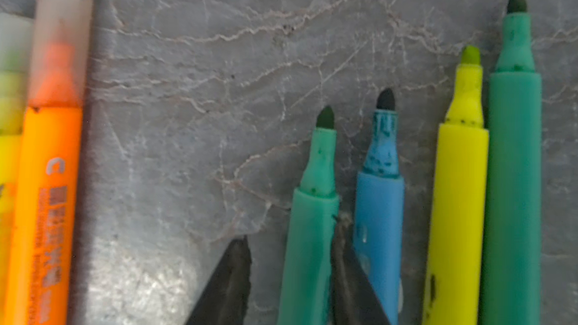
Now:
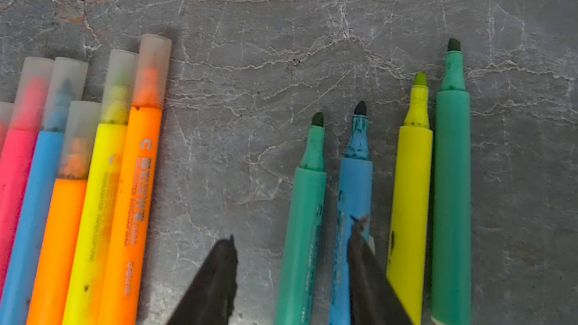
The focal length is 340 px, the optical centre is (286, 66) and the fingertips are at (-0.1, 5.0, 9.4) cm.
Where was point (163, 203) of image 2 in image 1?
[93, 246]
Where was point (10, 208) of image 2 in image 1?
out of view
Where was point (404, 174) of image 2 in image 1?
[449, 193]
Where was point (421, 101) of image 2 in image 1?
[473, 88]
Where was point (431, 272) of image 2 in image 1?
[482, 323]
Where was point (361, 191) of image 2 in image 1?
[392, 223]
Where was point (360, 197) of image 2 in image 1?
[390, 232]
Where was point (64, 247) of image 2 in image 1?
out of view
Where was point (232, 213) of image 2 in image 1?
[199, 254]
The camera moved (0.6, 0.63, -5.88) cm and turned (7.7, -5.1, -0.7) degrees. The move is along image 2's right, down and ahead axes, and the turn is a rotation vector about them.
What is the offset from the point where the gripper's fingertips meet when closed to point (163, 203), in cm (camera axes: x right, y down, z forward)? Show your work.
Match in image 1: (93, 246)
Lens distortion: small
With the camera's turn undone = (93, 246) rotated by (-7.7, 5.1, 0.7) degrees = (115, 296)
Shift in y = 296 - 203 = 93 px
Pixels from centre = 296 - 66 = 230 px
Depth = (focal length * move down - pixels from centre * move ahead) / shift = (340 * 0.63 - 230 * (-5.88)) / 93 = (214.2 - (-1352.4)) / 93 = 1566.6 / 93 = 16.8 cm
Right of the camera ~ -6.1 cm
Down from the camera ~ 6.4 cm
Offset = (right, down, depth) - fingertips = (-6.1, 6.4, 16.8) - (-0.1, 5.0, 9.4) = (-6.0, 1.4, 7.4) cm
Between the fingers? no
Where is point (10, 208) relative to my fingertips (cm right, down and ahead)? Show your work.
Match in image 1: out of view, so can't triangulate
Estimated depth ~ 15.8 cm
Right of the camera ~ -12.9 cm
Down from the camera ~ 6.2 cm
Offset = (right, down, depth) - fingertips = (-12.9, 6.2, 15.8) - (-0.1, 5.0, 9.4) = (-12.8, 1.2, 6.4) cm
Between the fingers? no
